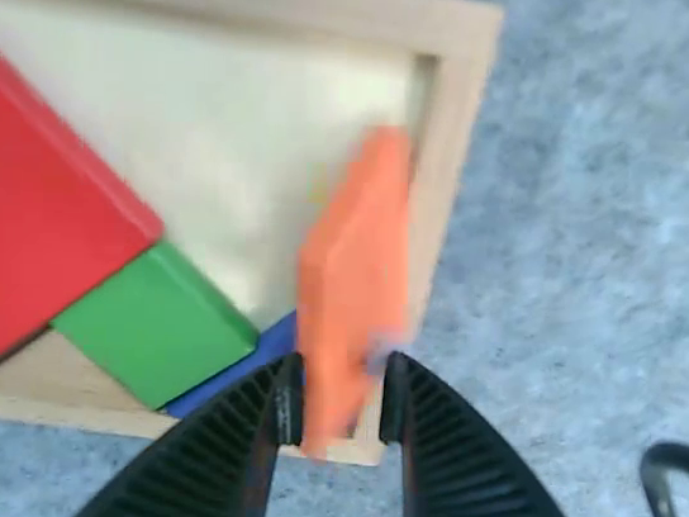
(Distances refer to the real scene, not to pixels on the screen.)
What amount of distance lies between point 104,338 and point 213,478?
6.4 cm

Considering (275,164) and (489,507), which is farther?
(275,164)

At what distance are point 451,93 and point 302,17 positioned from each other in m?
0.032

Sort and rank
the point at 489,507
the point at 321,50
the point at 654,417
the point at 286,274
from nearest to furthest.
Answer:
the point at 489,507 → the point at 321,50 → the point at 286,274 → the point at 654,417

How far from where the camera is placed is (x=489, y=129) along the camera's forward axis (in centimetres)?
12.4

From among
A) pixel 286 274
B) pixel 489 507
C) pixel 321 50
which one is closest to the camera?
pixel 489 507

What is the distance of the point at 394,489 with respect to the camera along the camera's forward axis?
176 mm

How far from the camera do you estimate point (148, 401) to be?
14.8 centimetres

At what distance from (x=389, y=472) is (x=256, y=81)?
119 mm

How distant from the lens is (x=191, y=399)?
14.9 centimetres

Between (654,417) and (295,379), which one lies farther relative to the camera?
(654,417)

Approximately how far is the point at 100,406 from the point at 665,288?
14.8cm

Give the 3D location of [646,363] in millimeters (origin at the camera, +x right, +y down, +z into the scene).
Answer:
(80, 28, 153)

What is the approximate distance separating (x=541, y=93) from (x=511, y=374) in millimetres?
74

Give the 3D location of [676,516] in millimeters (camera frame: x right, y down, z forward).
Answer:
(106, 82, 181)

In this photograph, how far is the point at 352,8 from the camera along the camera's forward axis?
106 millimetres

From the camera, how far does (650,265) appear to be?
139 mm

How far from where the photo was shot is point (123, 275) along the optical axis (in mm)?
130

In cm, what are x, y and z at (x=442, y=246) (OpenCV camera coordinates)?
(2.4, -0.3, 13.7)

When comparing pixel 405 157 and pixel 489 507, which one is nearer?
pixel 489 507

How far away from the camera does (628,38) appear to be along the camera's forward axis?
115 mm

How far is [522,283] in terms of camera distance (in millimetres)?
141

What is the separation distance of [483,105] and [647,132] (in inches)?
1.43
